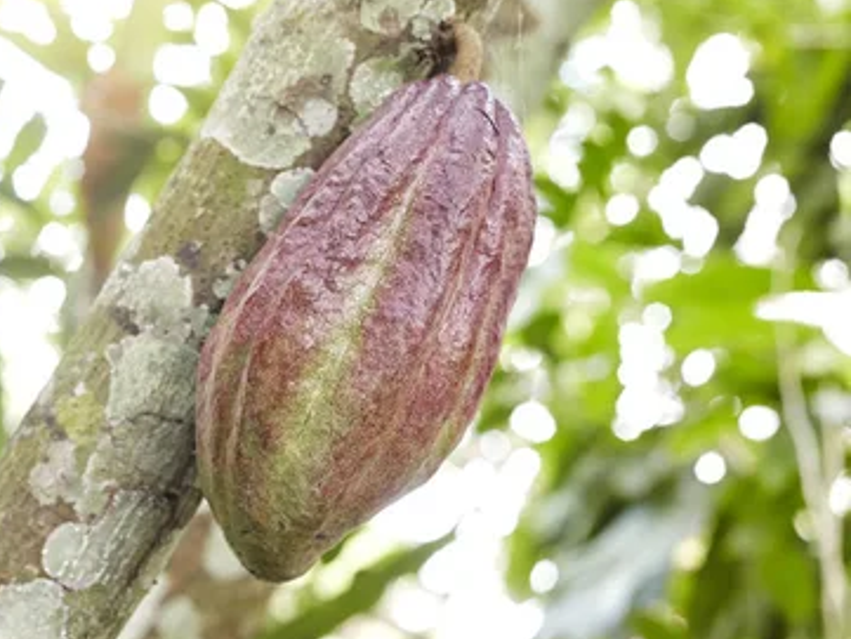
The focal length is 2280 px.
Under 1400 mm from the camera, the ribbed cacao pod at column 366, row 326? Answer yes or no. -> Yes.
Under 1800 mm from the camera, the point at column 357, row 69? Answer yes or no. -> Yes.
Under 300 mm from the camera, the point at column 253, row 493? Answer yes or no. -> No.
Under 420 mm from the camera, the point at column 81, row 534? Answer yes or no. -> No.
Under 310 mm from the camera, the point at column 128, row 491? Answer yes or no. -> No.
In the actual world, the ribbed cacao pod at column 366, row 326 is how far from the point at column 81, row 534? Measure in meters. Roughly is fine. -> 0.11 m.
